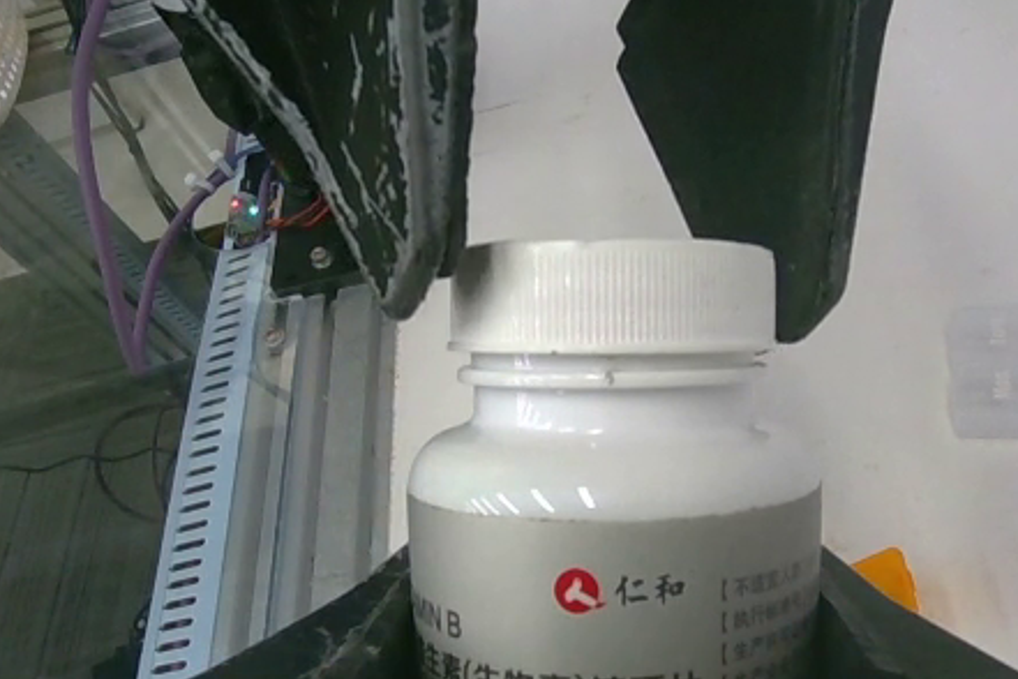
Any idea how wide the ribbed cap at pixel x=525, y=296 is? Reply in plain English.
Something like 1.1 centimetres.
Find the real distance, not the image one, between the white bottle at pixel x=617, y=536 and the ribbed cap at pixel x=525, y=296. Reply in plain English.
Close to 2.6 centimetres.
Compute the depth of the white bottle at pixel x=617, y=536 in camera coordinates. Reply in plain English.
Roughly 8.8 centimetres from the viewpoint.
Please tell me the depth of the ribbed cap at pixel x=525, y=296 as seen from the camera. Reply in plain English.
About 9.2 centimetres.
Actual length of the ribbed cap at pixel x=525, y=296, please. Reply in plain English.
About 3.6 centimetres, I think.
